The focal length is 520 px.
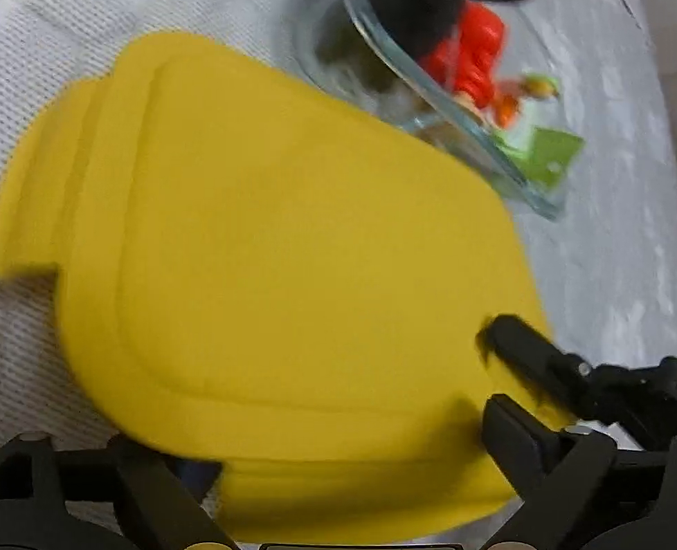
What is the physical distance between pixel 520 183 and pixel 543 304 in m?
0.142

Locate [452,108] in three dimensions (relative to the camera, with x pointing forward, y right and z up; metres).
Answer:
(0.219, 0.050, 0.074)

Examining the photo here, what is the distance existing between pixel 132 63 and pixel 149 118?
0.017 m

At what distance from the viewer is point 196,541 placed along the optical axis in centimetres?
6.5

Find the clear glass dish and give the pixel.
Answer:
[470, 129]

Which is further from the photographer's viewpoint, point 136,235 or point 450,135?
point 450,135

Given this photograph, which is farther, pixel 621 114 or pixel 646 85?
pixel 646 85

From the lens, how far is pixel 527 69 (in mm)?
415

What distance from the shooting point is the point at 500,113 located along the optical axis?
0.295 meters

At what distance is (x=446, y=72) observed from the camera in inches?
10.04

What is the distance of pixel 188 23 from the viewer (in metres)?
0.186

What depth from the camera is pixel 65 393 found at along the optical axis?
14.1 cm

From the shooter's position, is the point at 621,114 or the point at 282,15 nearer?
the point at 282,15

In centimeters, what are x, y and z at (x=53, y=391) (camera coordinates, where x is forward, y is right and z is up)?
(13.8, -8.7, -3.5)

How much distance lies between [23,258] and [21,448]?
5.0cm

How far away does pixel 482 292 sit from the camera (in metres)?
0.188

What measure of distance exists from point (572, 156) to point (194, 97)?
248mm

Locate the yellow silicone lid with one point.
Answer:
[290, 274]

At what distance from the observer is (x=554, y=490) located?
7.7cm
